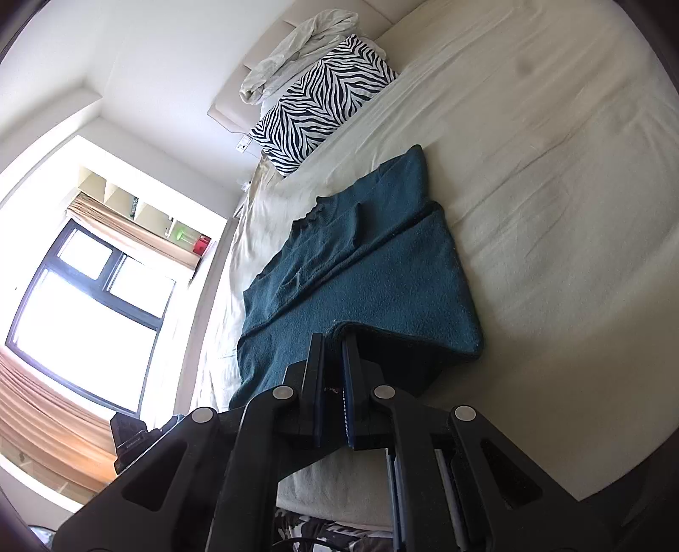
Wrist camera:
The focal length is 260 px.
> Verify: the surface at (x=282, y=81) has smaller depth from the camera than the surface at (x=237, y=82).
Yes.
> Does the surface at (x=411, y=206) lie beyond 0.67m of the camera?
No.
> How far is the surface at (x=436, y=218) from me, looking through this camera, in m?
About 0.279m.
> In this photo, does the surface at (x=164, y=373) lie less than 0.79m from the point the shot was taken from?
No.
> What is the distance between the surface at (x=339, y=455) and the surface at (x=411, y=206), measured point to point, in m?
About 0.310m.
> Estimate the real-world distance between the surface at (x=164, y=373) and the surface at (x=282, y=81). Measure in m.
About 2.137m.
